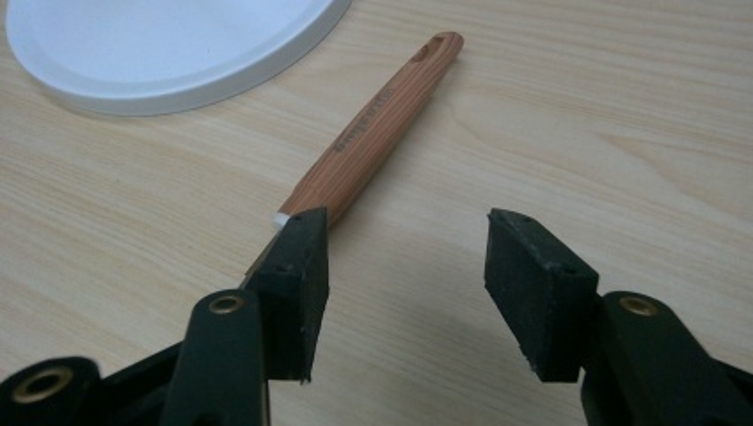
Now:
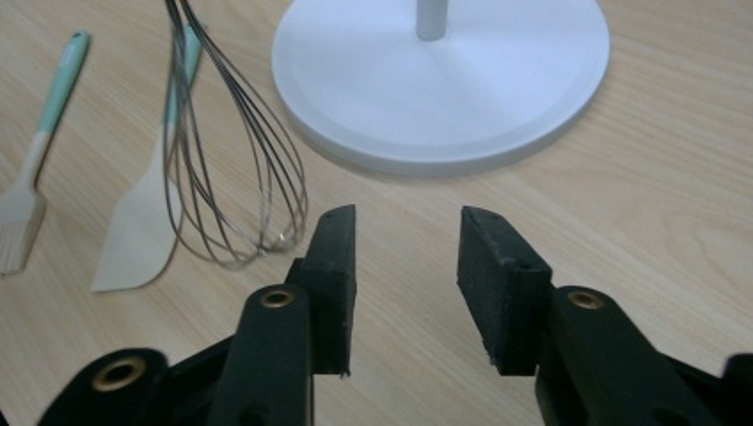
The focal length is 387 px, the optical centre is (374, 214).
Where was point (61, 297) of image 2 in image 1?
out of view
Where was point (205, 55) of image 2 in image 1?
out of view
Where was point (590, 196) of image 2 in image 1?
[350, 88]
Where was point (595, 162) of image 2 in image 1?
[355, 56]
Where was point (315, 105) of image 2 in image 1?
[59, 63]
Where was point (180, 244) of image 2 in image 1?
out of view
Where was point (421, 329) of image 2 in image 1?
[185, 258]
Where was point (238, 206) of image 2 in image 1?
out of view
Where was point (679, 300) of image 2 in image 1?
[432, 163]
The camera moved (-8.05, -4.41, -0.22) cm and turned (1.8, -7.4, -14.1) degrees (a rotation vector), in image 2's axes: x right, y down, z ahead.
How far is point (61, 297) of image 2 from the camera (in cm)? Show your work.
Same point in image 1: out of view, so can't triangulate
Estimated depth ≈ 19.3 cm
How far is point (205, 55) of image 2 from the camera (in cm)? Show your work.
Same point in image 1: out of view, so can't triangulate
Estimated depth ≈ 27.3 cm
